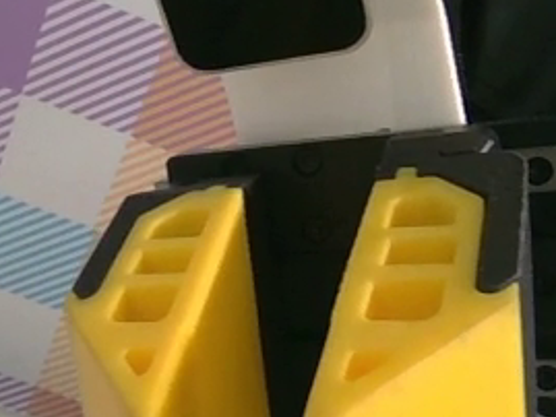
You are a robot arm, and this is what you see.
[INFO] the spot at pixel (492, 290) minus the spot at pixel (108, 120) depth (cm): -50.1
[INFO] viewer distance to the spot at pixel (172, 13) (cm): 17.1
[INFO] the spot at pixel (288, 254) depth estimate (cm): 18.1
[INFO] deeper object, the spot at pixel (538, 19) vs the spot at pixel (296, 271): spot at pixel (538, 19)
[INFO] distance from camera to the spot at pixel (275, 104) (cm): 18.3
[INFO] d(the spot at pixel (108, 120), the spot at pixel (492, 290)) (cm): 53.2
